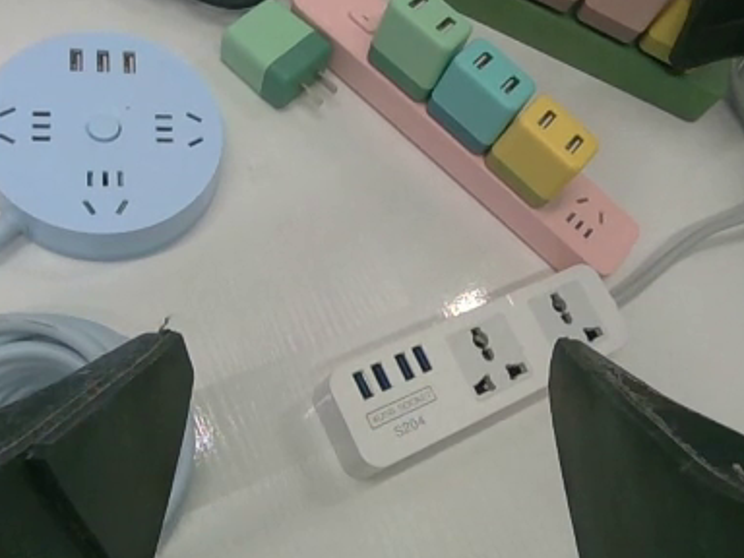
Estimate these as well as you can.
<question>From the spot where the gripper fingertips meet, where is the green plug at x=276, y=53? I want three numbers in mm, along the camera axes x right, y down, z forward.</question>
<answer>-54, -125, 242</answer>
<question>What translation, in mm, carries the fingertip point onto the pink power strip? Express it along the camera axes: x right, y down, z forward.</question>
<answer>107, -36, 257</answer>
